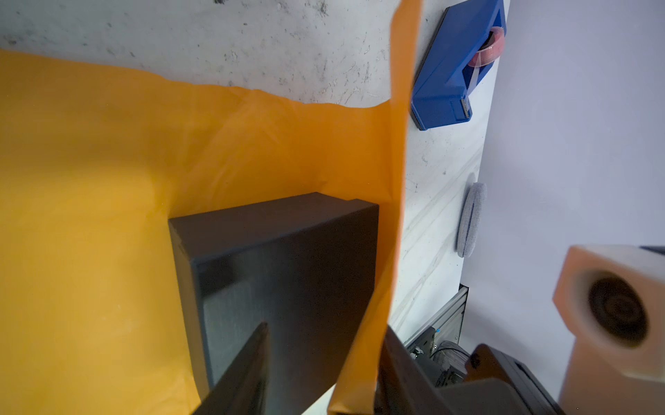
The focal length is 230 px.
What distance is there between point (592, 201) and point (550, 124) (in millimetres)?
161

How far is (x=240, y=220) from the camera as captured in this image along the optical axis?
151 mm

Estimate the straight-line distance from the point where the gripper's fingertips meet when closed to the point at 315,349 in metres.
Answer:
0.08

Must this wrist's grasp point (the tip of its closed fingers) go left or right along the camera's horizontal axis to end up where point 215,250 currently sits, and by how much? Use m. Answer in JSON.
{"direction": "left", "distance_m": 0.050}

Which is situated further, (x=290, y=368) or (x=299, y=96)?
(x=299, y=96)

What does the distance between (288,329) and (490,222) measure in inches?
24.42

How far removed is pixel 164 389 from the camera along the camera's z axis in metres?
0.17

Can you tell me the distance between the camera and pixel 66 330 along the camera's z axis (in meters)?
0.13

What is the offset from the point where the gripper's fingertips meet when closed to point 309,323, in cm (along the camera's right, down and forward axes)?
(-1.1, 2.1, 5.8)

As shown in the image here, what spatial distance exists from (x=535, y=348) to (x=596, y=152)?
1.420 feet

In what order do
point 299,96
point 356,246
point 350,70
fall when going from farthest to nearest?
1. point 350,70
2. point 299,96
3. point 356,246

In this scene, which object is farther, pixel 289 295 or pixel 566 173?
pixel 566 173

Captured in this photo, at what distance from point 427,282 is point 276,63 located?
17.56 inches

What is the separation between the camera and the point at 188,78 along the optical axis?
148 mm

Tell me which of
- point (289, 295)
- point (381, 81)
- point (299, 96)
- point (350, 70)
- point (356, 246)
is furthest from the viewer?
point (381, 81)

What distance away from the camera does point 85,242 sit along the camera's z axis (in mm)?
131

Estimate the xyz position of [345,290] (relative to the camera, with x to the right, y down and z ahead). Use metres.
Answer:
(0.013, 0.058, 0.171)

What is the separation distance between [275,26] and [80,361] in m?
0.24

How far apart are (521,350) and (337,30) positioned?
78.1 centimetres

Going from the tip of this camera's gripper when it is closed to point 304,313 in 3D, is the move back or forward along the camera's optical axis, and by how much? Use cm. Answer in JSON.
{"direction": "forward", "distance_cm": 5.3}

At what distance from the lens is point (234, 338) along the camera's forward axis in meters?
0.12

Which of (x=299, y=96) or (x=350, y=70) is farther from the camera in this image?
(x=350, y=70)

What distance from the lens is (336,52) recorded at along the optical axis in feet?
0.72

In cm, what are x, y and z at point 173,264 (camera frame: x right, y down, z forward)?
(-10.6, 3.9, 16.1)

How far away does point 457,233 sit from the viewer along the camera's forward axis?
53.2 centimetres

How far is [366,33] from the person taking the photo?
23.9cm

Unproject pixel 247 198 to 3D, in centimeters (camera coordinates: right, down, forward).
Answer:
(-6.4, -0.4, 18.8)
